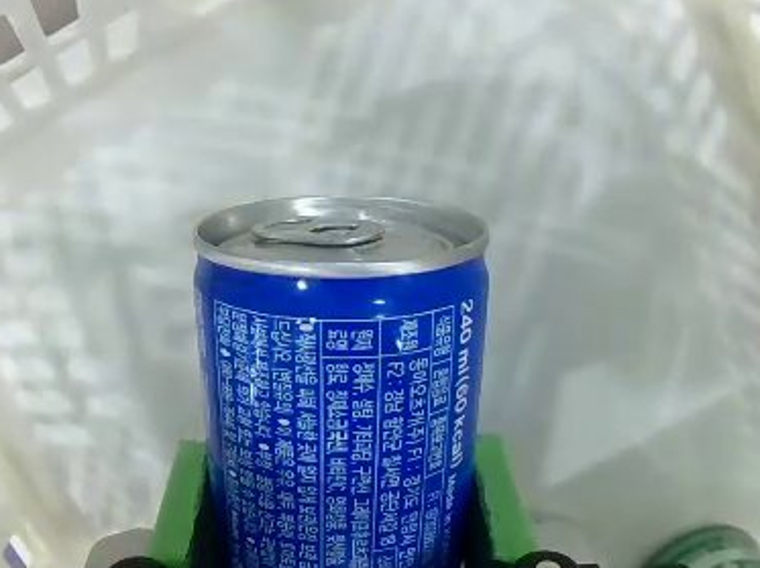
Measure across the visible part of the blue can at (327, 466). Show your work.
Real size ≈ 4.5 cm
Opposite edges: (209, 467), (474, 466)
Size in the image = sqrt((474 - 209)^2 + (467 - 466)^2) = 265 px
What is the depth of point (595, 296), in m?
0.184
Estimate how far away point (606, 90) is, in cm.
17.0
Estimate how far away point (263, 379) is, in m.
0.110
